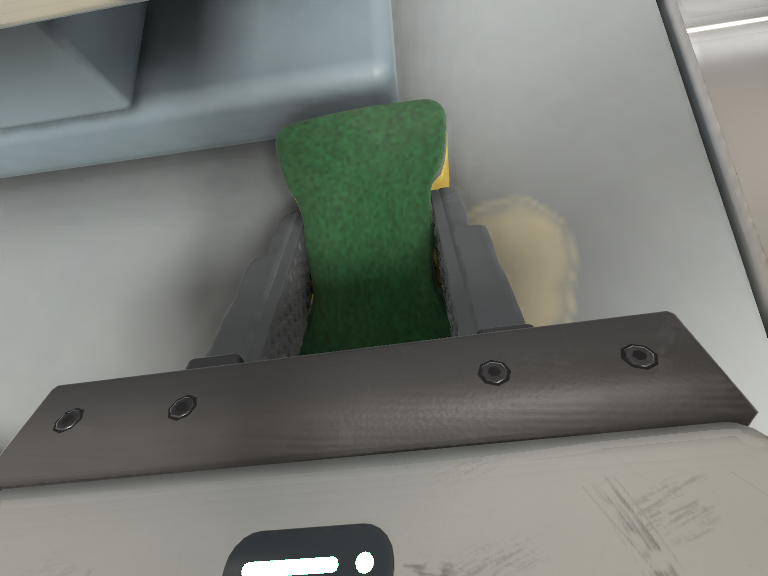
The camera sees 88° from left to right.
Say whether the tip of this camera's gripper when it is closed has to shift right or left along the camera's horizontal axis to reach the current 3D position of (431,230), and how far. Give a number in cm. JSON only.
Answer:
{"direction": "right", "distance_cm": 2.0}

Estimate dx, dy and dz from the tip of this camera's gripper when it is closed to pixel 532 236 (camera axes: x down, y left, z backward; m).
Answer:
(0.004, -0.063, -0.006)

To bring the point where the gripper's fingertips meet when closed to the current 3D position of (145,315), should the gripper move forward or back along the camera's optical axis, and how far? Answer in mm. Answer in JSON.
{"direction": "forward", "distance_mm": 22}

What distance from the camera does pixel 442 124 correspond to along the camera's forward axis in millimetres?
140

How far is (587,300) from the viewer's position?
0.148 metres

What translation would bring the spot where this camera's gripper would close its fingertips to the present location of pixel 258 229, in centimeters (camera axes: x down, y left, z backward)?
(-0.2, 5.1, -2.6)

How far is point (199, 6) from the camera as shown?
0.163m

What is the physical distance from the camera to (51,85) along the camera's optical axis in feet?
0.454

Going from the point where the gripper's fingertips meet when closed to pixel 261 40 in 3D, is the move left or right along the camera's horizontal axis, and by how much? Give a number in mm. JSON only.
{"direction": "left", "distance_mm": 43}

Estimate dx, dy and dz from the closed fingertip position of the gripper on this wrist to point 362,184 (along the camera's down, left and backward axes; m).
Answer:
(-0.012, 0.003, 0.012)

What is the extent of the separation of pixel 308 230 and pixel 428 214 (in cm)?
4.1

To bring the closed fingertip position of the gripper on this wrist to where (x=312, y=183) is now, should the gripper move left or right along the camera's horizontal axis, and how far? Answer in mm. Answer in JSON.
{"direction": "left", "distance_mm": 21}

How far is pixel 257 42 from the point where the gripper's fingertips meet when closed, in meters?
0.083

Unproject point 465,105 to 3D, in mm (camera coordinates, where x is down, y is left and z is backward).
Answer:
(-82, -37, -179)

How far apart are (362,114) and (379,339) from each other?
84 millimetres

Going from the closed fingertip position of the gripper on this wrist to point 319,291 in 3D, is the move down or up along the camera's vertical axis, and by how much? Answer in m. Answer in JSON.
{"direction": "down", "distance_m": 0.026}

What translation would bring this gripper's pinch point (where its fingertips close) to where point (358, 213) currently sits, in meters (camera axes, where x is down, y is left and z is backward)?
(-0.001, 0.004, 0.015)

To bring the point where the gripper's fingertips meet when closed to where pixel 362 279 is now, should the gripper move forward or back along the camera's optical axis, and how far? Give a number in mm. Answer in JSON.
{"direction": "back", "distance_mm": 22}

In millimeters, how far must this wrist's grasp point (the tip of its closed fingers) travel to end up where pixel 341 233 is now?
21

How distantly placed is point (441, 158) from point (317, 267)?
0.057m
